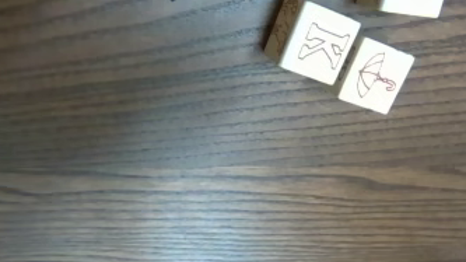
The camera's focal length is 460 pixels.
- Is the measured width of the pale block located at x=309, y=42 below 2.1 inches?
= yes
- For horizontal centring in the photo, must the pale block located at x=309, y=42 travel left or right?
= left
